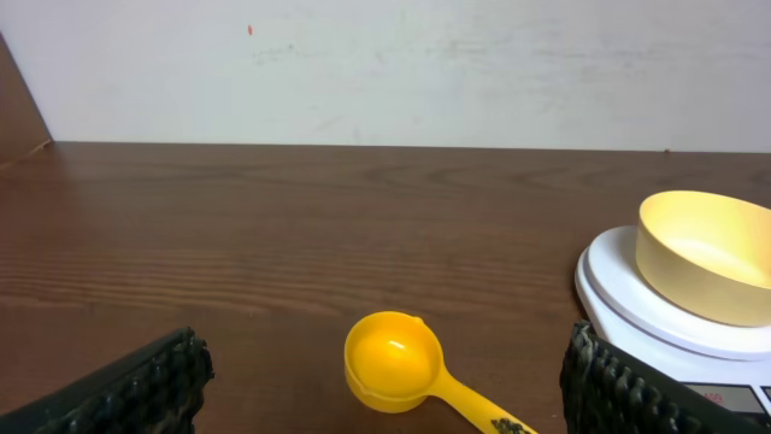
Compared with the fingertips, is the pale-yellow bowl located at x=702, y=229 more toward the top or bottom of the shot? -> Top.
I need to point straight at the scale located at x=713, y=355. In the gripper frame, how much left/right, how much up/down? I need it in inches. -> 8.5 in right and 4.9 in down.
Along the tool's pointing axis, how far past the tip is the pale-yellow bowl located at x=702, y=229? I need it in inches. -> About 8.3 in.
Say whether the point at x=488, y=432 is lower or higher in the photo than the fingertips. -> Lower.
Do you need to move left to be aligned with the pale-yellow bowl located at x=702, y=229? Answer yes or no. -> No.
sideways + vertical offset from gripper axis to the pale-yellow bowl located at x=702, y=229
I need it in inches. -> 10.2 in right and 3.0 in down.
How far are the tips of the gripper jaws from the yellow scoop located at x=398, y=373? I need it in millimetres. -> About 184 mm.
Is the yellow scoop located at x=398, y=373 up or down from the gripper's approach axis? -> Down.
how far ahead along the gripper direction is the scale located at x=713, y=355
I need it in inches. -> About 4.8 in.
